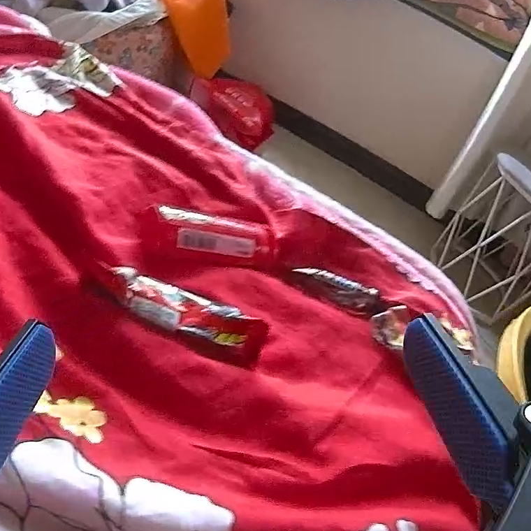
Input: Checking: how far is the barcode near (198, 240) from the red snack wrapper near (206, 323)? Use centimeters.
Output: 5.7 cm
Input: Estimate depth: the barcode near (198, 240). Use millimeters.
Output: 271 mm
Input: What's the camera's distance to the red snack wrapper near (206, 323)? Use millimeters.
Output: 234 mm
